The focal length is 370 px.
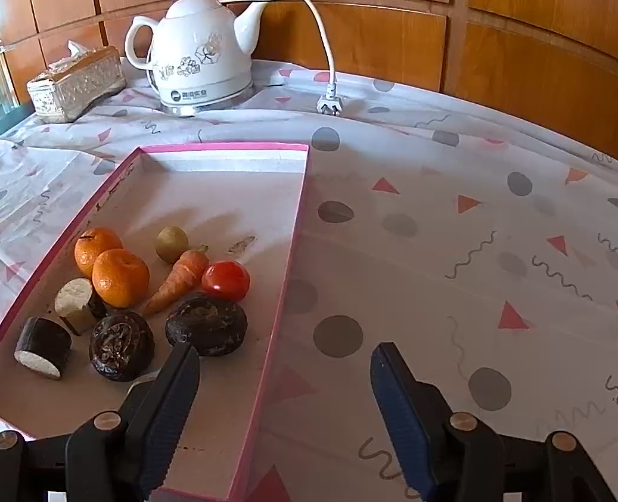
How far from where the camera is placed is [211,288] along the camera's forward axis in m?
0.223

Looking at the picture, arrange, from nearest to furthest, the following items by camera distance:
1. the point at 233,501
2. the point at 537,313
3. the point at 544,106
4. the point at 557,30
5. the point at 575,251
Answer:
the point at 233,501
the point at 537,313
the point at 575,251
the point at 557,30
the point at 544,106

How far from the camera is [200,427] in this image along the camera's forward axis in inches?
6.85

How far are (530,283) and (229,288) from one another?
0.233m

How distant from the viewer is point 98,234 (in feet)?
0.778

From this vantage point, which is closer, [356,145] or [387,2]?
[356,145]

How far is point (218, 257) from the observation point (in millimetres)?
268

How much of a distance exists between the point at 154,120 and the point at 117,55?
0.928 feet

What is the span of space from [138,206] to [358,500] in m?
0.300

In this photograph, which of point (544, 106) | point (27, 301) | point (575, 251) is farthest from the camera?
point (544, 106)

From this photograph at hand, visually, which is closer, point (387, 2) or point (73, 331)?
point (73, 331)

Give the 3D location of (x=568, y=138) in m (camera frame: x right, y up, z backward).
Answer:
(0.368, 0.157, -0.402)

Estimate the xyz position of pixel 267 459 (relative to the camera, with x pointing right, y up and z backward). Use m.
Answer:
(-0.020, -0.107, -0.166)

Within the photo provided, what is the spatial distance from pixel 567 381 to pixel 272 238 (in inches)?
9.68

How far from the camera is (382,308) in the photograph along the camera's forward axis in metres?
0.239

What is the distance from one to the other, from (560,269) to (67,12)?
112.1 cm

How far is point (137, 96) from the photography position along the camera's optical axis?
55.8 centimetres

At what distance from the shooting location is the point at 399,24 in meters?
0.430

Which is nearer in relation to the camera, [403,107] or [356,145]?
[356,145]

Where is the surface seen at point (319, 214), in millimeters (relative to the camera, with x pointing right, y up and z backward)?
(9, 31, -305)

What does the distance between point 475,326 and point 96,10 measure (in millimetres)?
950

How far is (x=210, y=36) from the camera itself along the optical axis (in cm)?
41.8

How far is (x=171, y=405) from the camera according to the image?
3.33 inches
